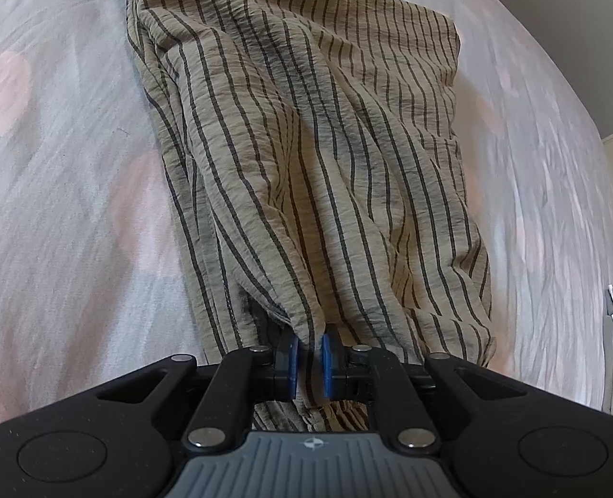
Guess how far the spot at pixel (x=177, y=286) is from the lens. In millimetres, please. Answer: around 170 millimetres
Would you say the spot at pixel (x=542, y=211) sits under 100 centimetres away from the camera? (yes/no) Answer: yes
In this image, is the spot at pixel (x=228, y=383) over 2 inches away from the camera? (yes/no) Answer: yes
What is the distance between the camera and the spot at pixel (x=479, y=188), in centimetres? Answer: around 33.8 centimetres
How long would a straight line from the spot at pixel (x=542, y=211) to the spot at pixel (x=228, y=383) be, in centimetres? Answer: around 49.4 centimetres
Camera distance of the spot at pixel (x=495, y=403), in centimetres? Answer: around 6.4 centimetres
